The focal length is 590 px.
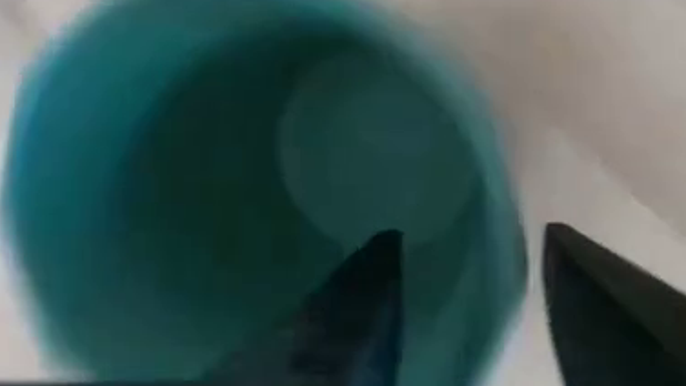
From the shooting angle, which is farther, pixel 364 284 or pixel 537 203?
pixel 537 203

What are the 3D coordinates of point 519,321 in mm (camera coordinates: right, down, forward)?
(55, 40, 182)

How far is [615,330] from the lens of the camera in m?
0.072

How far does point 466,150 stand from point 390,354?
0.330 feet

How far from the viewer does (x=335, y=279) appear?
83 millimetres

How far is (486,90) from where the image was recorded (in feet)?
0.551

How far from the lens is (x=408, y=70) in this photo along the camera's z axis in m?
0.172

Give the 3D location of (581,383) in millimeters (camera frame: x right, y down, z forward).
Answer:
(35, 28, 85)

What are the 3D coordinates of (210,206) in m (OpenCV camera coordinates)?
(-0.034, 0.003, 0.161)

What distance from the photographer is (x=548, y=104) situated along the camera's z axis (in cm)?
16.3

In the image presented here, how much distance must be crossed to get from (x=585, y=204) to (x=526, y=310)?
0.038m

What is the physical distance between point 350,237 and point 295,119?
0.133ft

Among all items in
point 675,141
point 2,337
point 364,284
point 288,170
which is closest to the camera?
point 364,284

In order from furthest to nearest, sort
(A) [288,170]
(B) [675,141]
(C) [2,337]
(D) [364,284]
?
1. (C) [2,337]
2. (A) [288,170]
3. (B) [675,141]
4. (D) [364,284]

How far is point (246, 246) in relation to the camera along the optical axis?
166 millimetres

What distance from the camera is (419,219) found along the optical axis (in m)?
0.180

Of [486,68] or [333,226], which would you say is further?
[333,226]

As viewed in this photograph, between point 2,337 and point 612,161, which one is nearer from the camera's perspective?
point 612,161

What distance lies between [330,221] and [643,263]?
95 millimetres

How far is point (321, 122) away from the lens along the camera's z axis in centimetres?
18.2

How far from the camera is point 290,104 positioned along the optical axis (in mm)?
180

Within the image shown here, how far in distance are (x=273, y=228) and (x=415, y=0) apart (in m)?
0.078

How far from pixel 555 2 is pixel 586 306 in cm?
10.5
